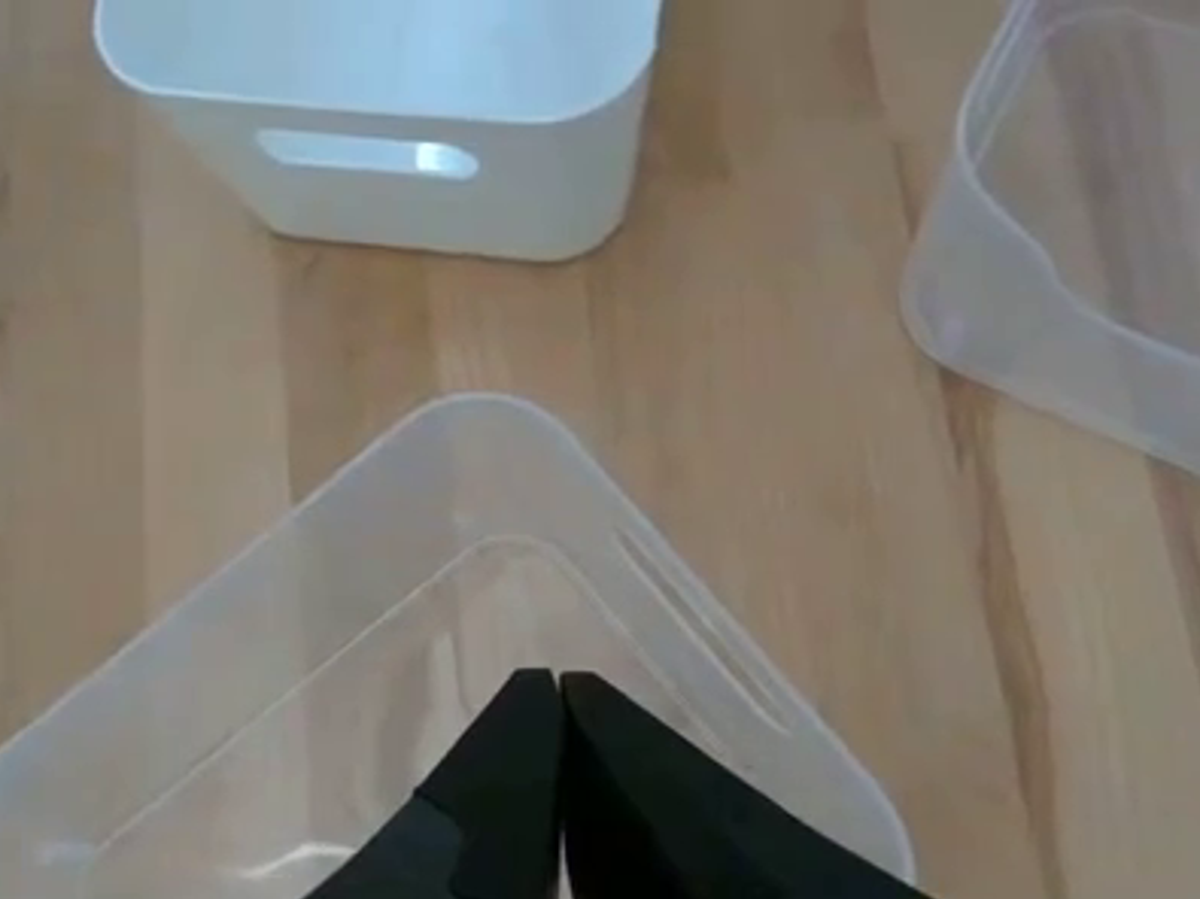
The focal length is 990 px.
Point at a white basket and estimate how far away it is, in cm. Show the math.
Position in the image: (414, 123)
Opposite edges: (177, 130), (639, 130)
Size in pixels = 639 - 177 = 462 px
Physical size ≈ 11.8 cm
Distance = focal length × physical size / size in pixels = 990 × 11.8 / 462 = 25.3 cm
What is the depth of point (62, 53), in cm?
34.3
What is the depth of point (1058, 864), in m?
0.245
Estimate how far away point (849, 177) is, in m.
0.290
